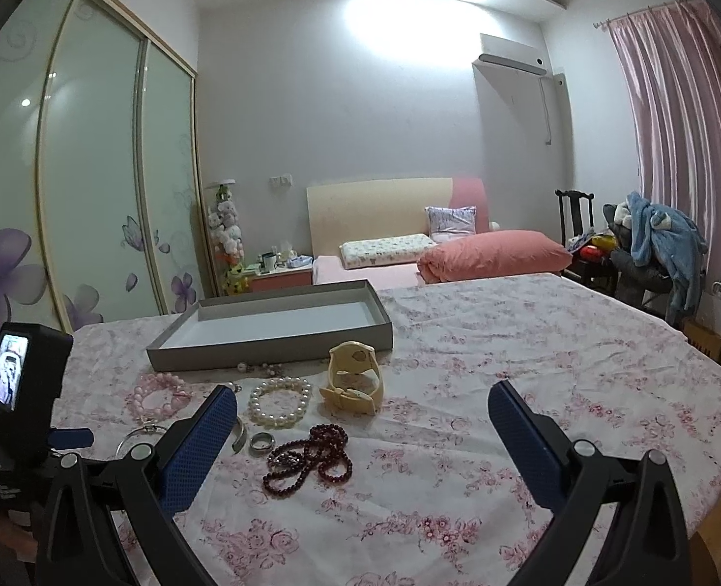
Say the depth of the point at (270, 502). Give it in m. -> Roughly 0.162 m
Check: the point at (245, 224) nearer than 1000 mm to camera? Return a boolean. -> False
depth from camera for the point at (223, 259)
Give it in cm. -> Roughly 216.2 cm
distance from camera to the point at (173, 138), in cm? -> Roughly 163.2 cm
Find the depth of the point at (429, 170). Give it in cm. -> Roughly 230.4 cm
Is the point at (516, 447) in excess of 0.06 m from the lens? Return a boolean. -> True
